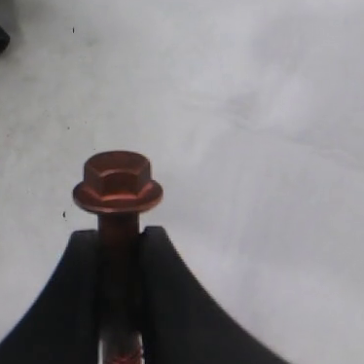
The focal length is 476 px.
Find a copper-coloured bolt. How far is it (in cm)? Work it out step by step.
Position in the image: (117, 185)
Opposite edges: (101, 332), (122, 152)
Size in pixels = √((122 - 101)² + (332 - 152)²) = 181 px
Physical size ≈ 3.9 cm
Depth = focal length · physical size / size in pixels = 476 · 3.9 / 181 = 10.3 cm
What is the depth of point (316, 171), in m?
0.252
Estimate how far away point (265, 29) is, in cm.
26.3
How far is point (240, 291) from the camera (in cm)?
24.3
